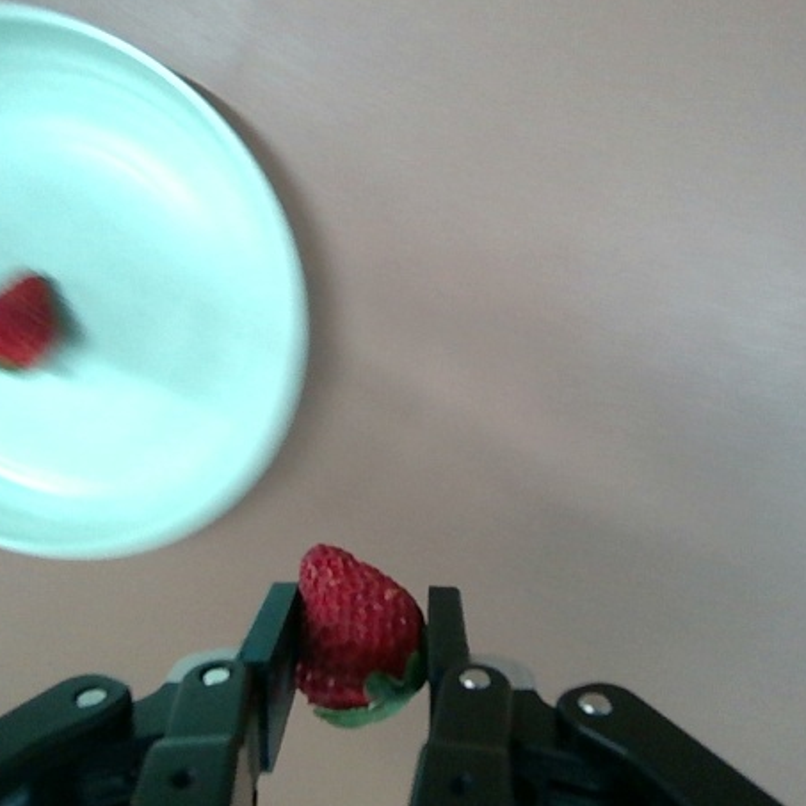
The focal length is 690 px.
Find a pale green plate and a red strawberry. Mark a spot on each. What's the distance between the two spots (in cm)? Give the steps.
Pale green plate: pixel (214, 169), depth ≈ 24.5 cm
Red strawberry: pixel (354, 618), depth ≈ 14.2 cm
Gap across the image ≈ 13.8 cm
Depth gap = 24.5 - 14.2 = 10.3 cm
Distance = √(gap across the image² + depth gap²) = √(13.8² + 10.3²) = 17.2 cm
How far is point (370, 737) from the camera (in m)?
0.33
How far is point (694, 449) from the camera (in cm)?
28.1
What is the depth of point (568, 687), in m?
0.32
